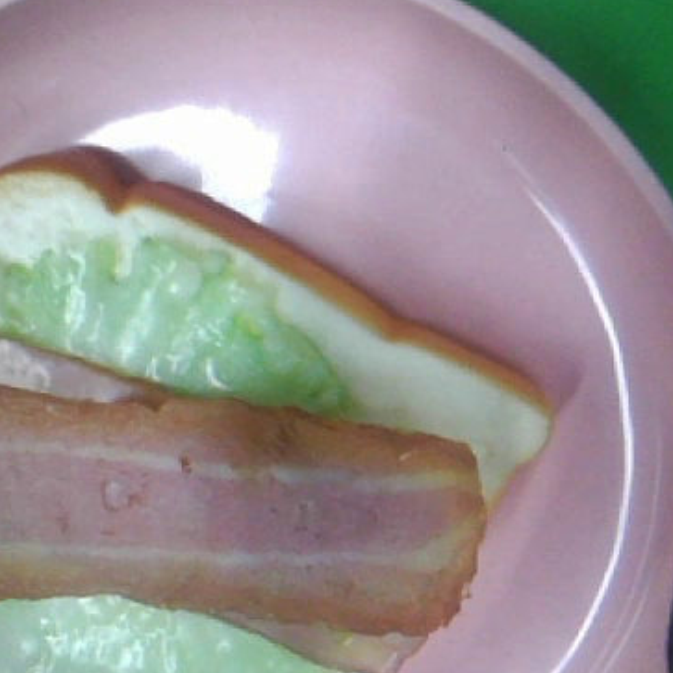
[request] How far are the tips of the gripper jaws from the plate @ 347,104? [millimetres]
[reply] 113 millimetres
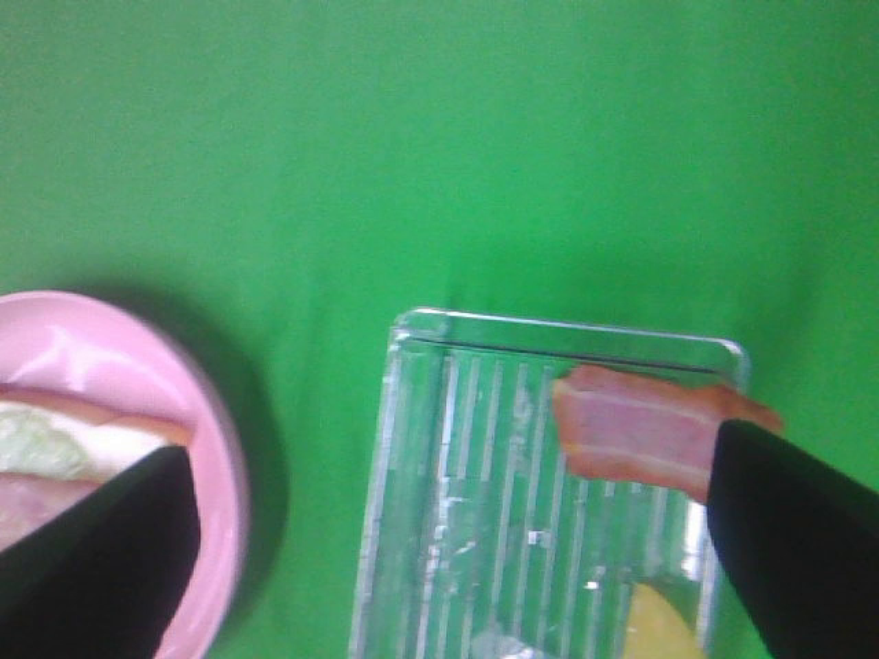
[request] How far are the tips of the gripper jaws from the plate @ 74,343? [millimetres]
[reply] 295 millimetres
